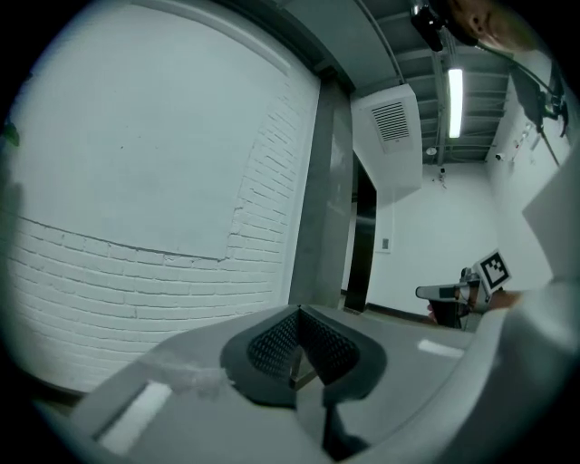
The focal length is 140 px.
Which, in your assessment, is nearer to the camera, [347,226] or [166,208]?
[166,208]

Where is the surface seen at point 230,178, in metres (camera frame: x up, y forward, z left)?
(0.267, 0.622, 0.297)

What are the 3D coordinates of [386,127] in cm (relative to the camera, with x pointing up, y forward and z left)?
(125.8, 120.4, -115.4)

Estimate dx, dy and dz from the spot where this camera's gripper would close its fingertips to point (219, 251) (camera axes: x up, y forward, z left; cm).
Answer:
(-4.1, 49.3, 34.3)

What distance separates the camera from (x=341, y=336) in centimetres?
6.3

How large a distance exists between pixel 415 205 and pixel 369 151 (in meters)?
1.534

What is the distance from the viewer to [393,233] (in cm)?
238.4

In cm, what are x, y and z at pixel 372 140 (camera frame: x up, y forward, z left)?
(123.9, 149.6, -112.1)

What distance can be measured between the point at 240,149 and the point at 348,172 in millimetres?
850

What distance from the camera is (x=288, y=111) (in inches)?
33.93

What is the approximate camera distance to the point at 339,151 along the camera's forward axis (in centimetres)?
93.9

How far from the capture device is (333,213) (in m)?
0.875

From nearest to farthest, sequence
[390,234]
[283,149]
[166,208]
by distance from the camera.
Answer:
1. [166,208]
2. [283,149]
3. [390,234]

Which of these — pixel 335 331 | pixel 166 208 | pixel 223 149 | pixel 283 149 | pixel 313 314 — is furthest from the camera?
pixel 283 149

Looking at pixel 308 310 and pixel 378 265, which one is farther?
pixel 378 265

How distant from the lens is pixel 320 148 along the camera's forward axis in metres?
0.933

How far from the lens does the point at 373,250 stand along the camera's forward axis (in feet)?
8.414

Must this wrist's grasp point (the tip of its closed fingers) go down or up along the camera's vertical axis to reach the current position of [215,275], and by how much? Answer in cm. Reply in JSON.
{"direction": "down", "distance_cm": 15.9}

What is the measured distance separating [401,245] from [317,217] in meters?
2.473

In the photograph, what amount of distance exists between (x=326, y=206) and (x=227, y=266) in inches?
25.82

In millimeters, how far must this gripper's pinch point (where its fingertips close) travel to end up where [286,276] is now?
808

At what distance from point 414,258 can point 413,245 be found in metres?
0.259

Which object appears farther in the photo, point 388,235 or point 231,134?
point 388,235

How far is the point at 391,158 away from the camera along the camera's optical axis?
1679mm

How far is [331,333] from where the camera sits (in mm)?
69

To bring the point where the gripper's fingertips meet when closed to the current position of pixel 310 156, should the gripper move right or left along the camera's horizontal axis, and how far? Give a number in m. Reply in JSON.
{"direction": "right", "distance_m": 0.148}

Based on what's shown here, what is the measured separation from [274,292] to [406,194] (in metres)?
3.124
